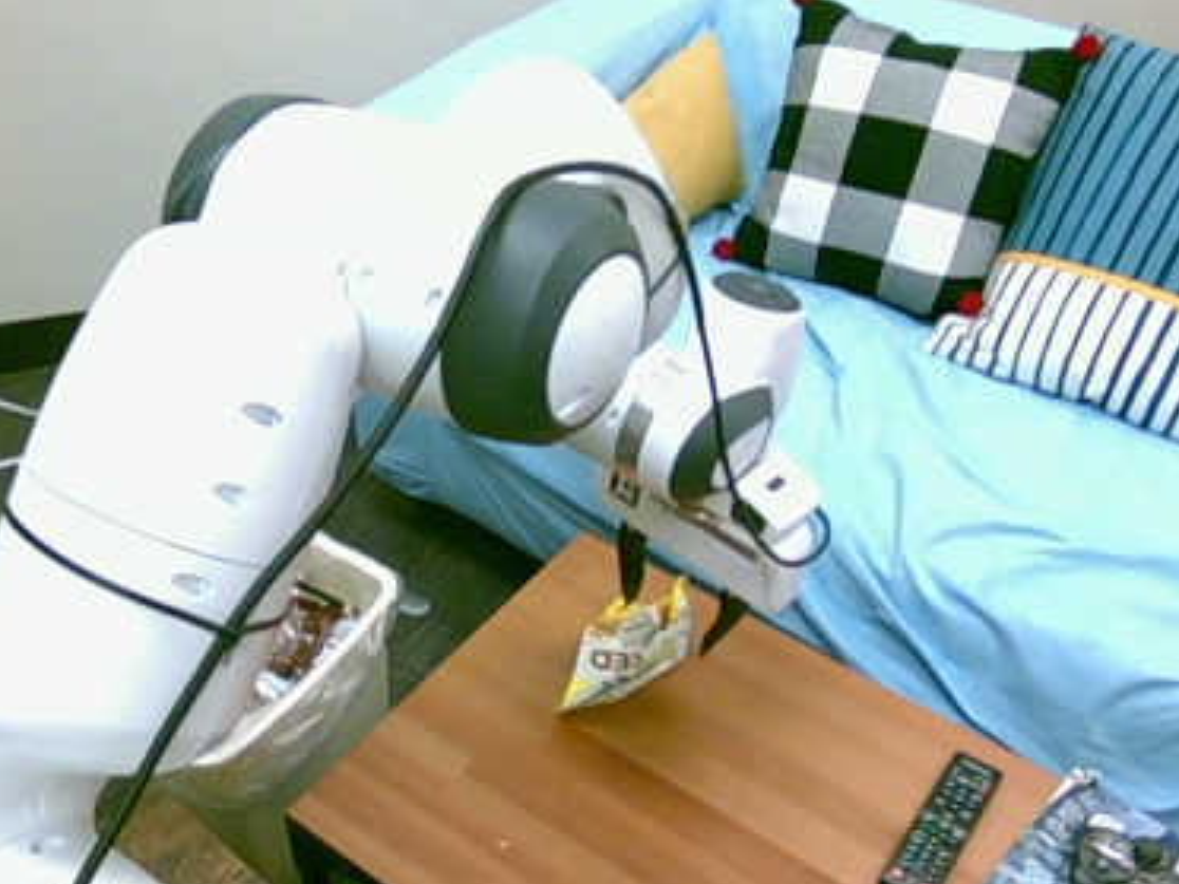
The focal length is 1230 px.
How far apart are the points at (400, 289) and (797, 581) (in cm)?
59.9
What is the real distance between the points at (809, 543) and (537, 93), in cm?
52.2
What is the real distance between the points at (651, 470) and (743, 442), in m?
0.07
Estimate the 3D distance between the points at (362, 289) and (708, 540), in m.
0.58
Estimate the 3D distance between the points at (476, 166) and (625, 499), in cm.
60.1
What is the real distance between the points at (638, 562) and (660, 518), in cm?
6.9
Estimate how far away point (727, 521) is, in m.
0.96
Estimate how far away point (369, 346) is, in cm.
48.4
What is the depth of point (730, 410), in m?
0.83
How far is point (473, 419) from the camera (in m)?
0.48
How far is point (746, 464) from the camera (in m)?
0.87
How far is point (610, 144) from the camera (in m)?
0.54
